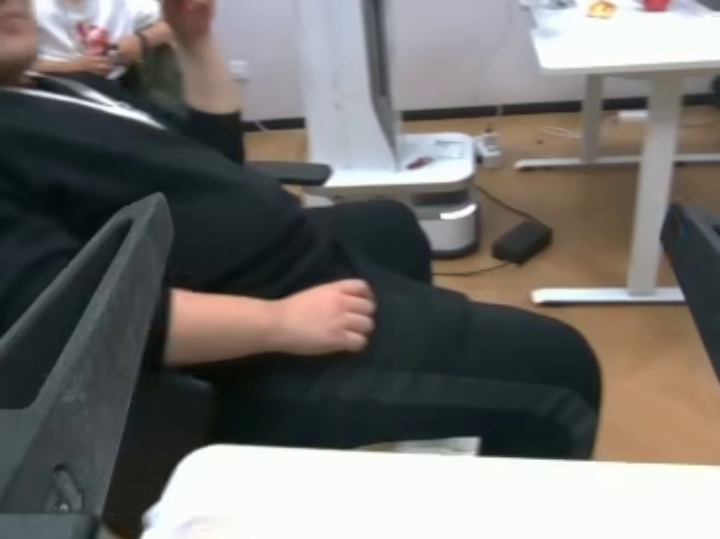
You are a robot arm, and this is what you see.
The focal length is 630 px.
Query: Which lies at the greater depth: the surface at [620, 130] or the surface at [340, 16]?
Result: the surface at [620, 130]
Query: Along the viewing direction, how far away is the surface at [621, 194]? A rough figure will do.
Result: 8ft
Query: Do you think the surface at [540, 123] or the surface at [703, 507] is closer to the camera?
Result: the surface at [703, 507]
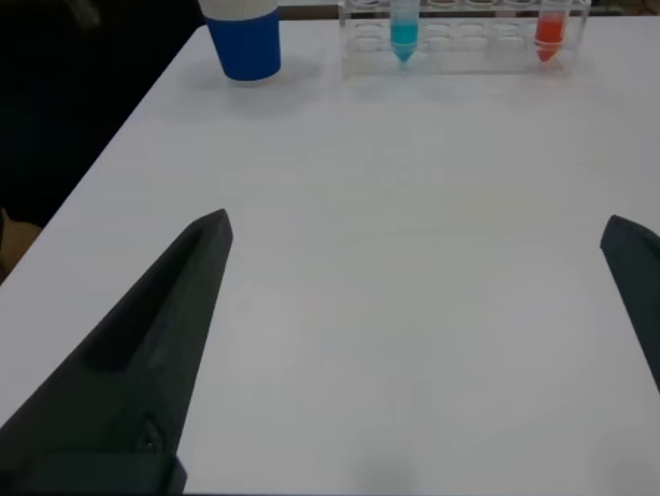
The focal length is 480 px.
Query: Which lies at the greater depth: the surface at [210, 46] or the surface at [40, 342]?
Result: the surface at [210, 46]
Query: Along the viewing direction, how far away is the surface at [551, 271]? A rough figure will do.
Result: 1ft
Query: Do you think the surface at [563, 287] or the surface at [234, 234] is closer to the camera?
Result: the surface at [563, 287]
